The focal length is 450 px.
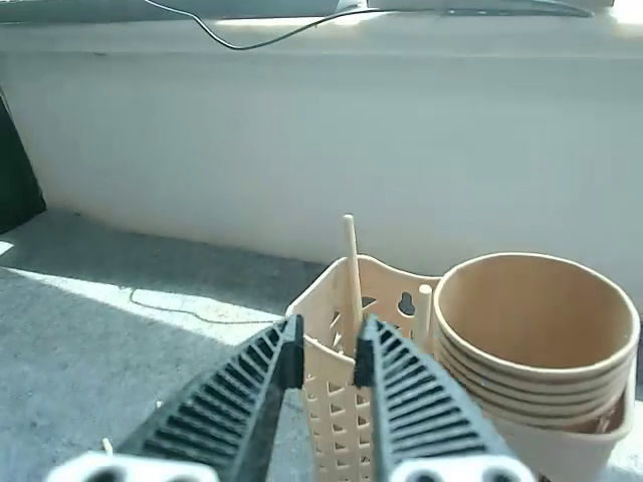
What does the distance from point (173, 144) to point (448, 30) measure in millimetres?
356

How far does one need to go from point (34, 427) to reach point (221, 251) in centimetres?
28.5

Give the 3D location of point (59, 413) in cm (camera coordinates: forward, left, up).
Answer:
(37.7, 22.7, -14.3)

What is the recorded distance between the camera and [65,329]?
47.1 centimetres

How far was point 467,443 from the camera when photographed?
8.2cm

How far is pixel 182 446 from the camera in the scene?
0.08 metres

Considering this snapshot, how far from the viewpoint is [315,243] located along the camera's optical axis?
55.3cm

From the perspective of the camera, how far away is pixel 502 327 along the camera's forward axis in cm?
22.4

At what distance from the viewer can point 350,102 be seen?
0.44 m

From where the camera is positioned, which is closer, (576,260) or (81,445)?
(81,445)

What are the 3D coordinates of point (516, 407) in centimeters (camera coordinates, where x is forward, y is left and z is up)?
(16.3, -6.6, -5.9)

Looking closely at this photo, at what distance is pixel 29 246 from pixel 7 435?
348mm

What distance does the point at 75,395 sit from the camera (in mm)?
393

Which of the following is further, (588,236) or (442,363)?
(588,236)

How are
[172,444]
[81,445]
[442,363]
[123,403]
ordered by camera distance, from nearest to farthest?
[172,444]
[442,363]
[81,445]
[123,403]

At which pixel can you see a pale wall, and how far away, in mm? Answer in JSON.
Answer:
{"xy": [302, 132], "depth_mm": 482}

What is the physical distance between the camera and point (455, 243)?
48.0cm

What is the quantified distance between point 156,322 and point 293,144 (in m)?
0.24
